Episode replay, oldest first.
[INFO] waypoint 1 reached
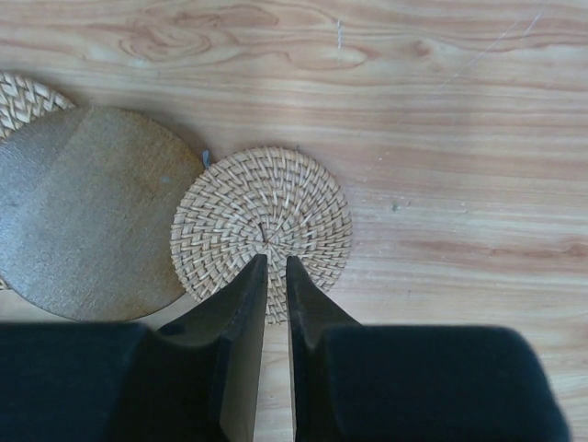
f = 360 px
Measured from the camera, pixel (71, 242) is 17.4 centimetres away.
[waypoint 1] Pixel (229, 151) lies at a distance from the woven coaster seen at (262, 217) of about 4.0 centimetres.
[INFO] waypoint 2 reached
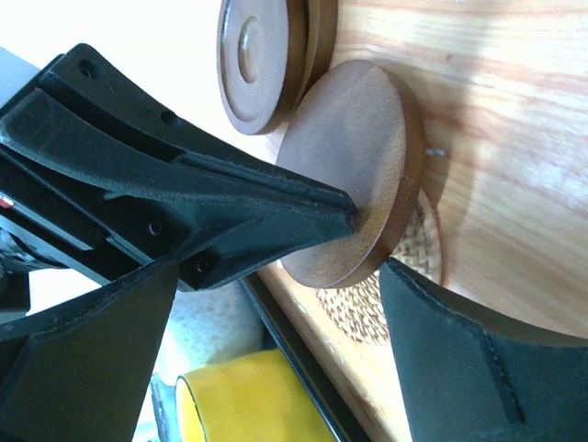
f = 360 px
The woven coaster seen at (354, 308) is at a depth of 20.0 centimetres.
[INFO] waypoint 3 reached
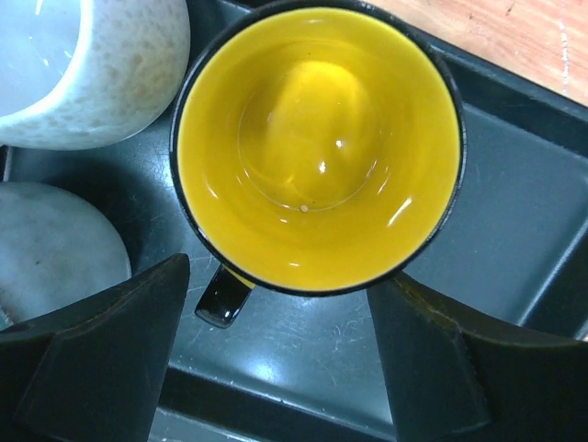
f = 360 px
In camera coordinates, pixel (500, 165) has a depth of 18.9 centimetres.
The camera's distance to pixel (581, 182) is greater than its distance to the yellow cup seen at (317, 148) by 5.4 centimetres.
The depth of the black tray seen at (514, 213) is 19.7 centimetres.
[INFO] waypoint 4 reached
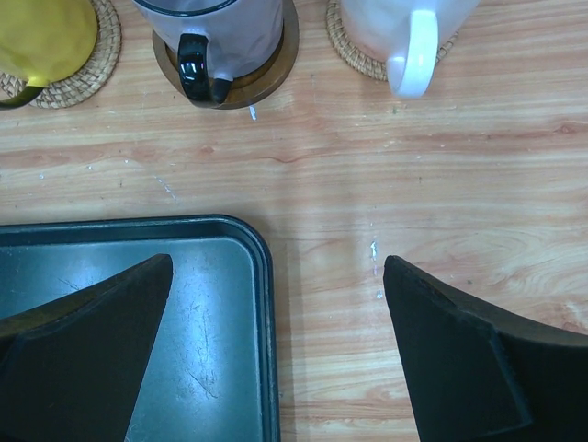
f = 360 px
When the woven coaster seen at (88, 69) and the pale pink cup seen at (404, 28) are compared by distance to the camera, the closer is the pale pink cup.
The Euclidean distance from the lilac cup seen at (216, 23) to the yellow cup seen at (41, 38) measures 12.6 centimetres.
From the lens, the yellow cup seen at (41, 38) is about 22.3 centimetres away.
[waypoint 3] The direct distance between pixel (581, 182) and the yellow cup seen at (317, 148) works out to 15.7 centimetres.
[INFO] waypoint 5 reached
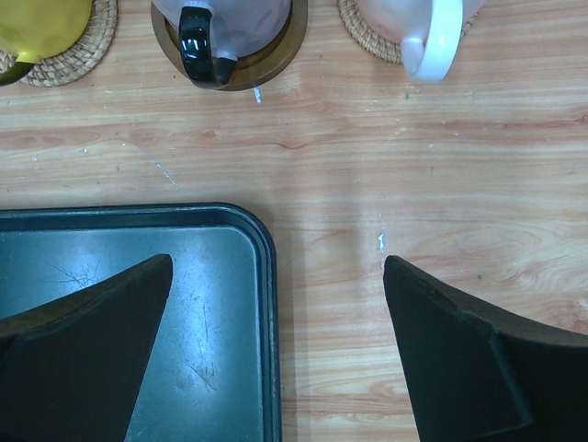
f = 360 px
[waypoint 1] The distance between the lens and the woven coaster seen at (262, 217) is 19.3 centimetres.
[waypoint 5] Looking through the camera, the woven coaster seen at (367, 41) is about 24.4 centimetres away.
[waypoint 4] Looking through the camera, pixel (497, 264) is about 25.4 centimetres away.
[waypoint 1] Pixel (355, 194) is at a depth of 20.6 centimetres.
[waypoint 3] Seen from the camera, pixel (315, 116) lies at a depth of 13.5 centimetres.
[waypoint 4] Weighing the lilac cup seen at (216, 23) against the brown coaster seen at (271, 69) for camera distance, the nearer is the lilac cup.
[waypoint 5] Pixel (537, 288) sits 24.4 centimetres from the camera.
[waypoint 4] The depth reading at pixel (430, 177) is 25.9 centimetres.
